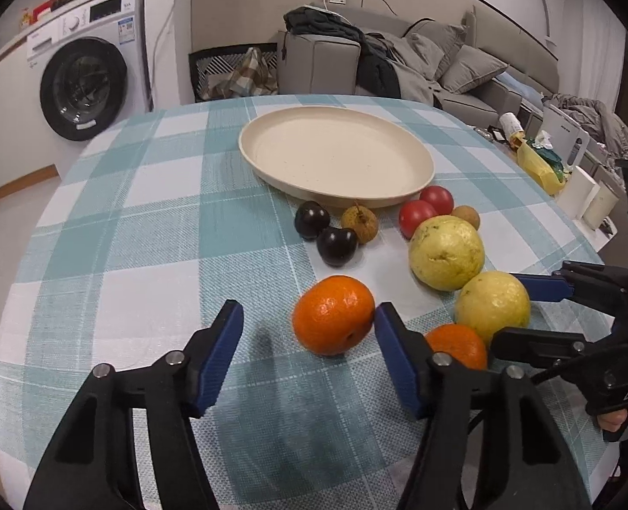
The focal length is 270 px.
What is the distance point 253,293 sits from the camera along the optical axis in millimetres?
196

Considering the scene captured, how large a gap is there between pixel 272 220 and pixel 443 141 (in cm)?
38.4

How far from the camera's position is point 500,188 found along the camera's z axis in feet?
1.138

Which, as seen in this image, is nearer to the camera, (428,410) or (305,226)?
(428,410)

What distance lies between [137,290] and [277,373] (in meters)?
0.131

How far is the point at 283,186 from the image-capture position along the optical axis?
23.8 centimetres

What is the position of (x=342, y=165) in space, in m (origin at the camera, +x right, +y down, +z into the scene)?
(0.035, -0.110, 0.314)

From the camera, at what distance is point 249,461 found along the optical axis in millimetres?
117

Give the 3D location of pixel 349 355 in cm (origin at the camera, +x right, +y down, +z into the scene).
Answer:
(2.4, 6.9, 17.1)

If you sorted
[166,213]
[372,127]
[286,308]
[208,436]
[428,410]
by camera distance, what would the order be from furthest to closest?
[372,127] → [166,213] → [286,308] → [208,436] → [428,410]

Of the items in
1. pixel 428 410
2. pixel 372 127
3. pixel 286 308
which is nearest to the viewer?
pixel 428 410

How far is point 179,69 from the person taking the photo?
3.446 ft

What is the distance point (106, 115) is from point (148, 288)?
1.393 meters

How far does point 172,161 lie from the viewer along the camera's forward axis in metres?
0.306

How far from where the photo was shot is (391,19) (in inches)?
52.79

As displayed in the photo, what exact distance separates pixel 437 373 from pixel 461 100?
1.827 metres

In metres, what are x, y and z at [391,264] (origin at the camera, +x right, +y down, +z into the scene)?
(0.068, 0.008, 0.227)

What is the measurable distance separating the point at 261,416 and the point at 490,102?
88.32 inches

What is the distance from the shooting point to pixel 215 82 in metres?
1.570

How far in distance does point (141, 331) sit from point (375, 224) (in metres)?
0.208

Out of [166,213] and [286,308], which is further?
[166,213]

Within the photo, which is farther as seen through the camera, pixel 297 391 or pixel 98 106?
pixel 98 106

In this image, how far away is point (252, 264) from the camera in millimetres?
213
